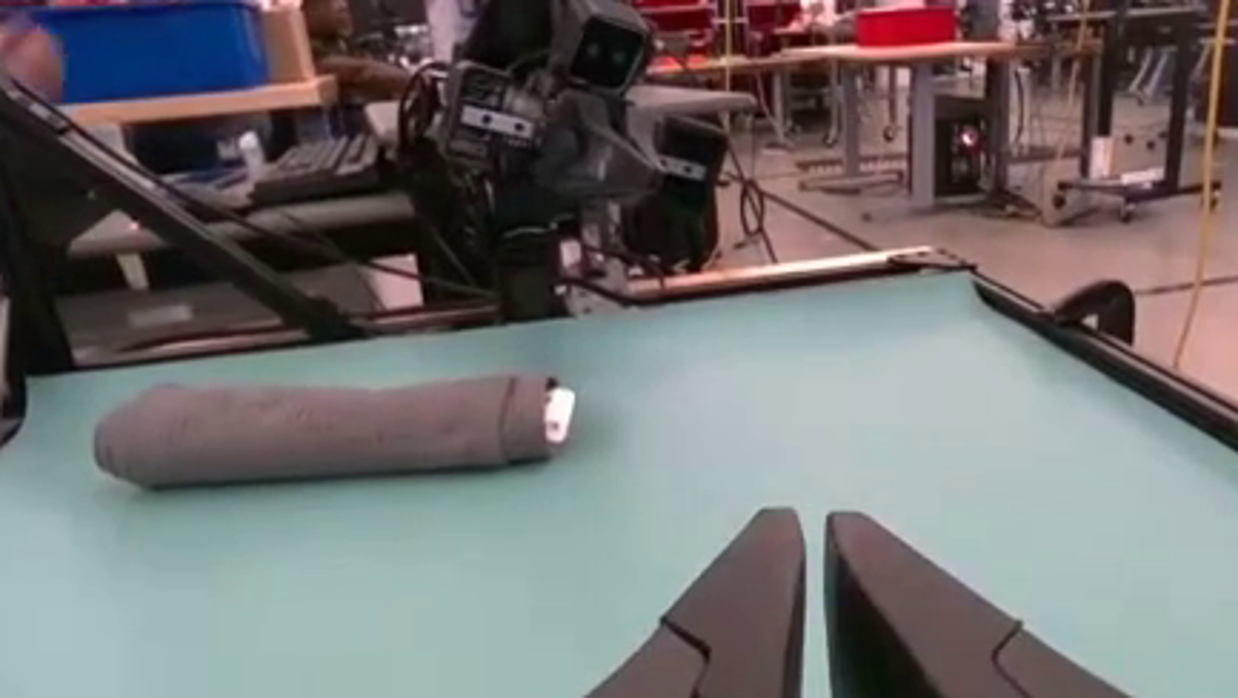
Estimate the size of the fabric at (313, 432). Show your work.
Actual size: about 23.7 cm
Edges: (95, 438), (544, 426)
Apparent size = sqrt((544 - 95)^2 + (438 - 426)^2) = 449 px
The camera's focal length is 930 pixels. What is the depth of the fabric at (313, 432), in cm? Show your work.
Depth = focal length * actual size / apparent size = 930 * 23.7 / 449 = 49.1 cm
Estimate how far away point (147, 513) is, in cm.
45.8
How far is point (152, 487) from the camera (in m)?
0.482
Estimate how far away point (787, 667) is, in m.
0.067
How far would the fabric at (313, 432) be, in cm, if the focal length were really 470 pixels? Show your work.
Depth = focal length * actual size / apparent size = 470 * 23.7 / 449 = 24.8 cm
